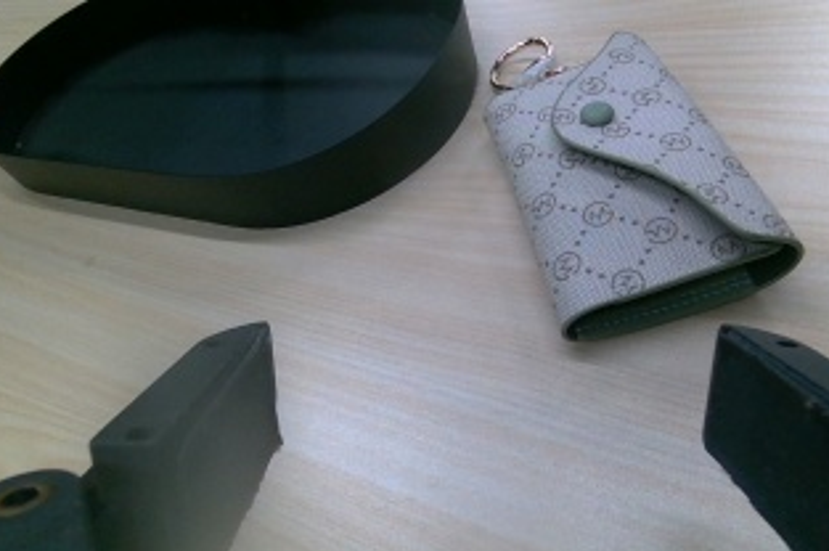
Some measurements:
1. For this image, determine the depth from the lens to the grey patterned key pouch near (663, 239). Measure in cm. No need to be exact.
16
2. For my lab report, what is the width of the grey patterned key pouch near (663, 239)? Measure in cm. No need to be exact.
6
